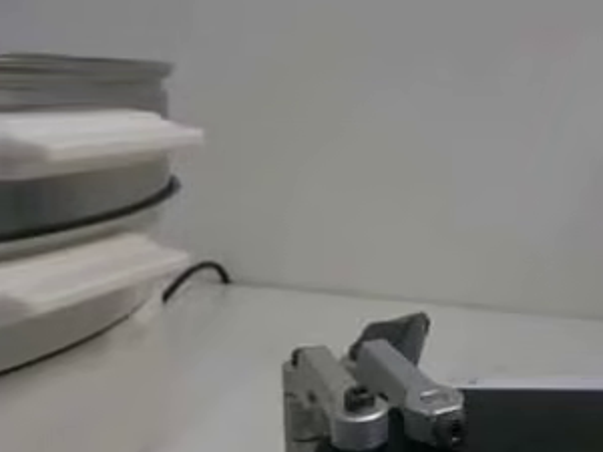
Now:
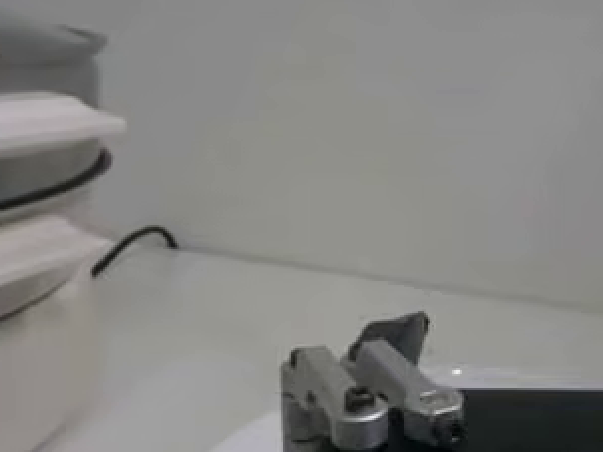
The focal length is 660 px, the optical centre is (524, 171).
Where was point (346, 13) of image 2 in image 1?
[394, 38]
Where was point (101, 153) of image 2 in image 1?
[171, 179]
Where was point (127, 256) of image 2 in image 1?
[187, 289]
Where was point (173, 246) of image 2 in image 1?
[227, 281]
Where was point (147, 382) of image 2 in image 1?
[218, 411]
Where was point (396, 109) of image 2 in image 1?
[447, 130]
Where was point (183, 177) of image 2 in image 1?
[236, 211]
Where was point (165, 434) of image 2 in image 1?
out of view
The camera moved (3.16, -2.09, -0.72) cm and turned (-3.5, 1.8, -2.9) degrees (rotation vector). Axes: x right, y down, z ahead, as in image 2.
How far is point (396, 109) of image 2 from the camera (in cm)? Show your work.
Match in image 1: (447, 130)
Lens distortion: small
With the camera's turn undone = (447, 130) rotated by (3.5, -1.8, 2.9) degrees = (429, 85)
Parallax in x = 429 - 396 = 33 px
Pixels from centre = 429 - 524 = -95 px
Depth = (focal length * move right - pixels from centre * move ahead) / parallax = (660 * 3.16 - (-95) * (-0.72)) / 33 = (2085.6 - 68.4) / 33 = 2017.2 / 33 = 61.1 cm
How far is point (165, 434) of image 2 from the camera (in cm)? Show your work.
Match in image 1: out of view, so can't triangulate
Estimated depth ~ 39.0 cm
